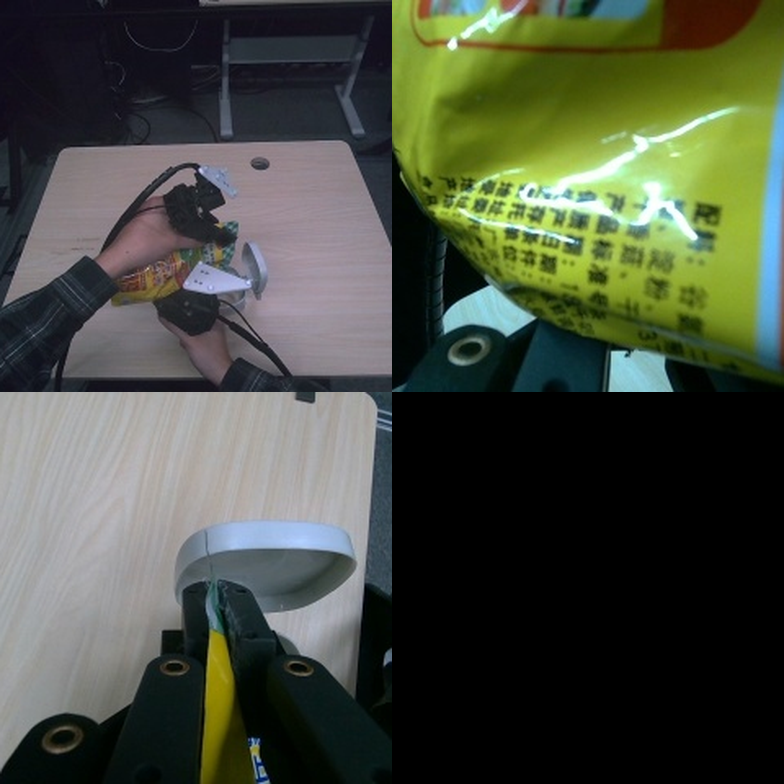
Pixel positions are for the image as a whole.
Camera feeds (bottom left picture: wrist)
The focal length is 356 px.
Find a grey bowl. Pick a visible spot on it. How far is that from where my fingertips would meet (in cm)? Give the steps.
Where the fingertips would meet: at (213, 611), depth ≈ 11.4 cm
Grey bowl: at (270, 559), depth ≈ 15.4 cm
Ahead = object depth - fingertip depth = 15.4 - 11.4 = 4.0 cm
Right of the fingertips ≈ 2.8 cm
Down from the fingertips ≈ -2.0 cm
Total distance = √(ahead² + right² + down²) = √(4.0² + 2.8² + (-2.0)²) = 5.3 cm
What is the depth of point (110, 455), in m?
0.343
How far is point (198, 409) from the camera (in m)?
0.370
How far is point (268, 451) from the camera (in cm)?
36.2
